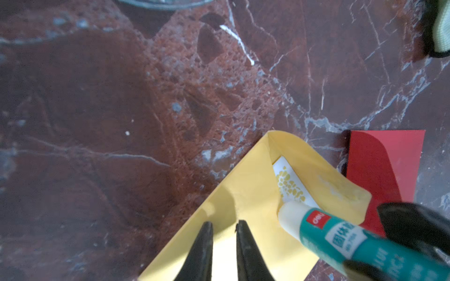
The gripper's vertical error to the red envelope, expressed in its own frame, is 0.016 metres up.
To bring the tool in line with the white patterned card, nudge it right.
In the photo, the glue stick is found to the right of the gripper.
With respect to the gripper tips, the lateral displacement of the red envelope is 0.120 metres right.
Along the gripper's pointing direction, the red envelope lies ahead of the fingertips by 0.032 metres.
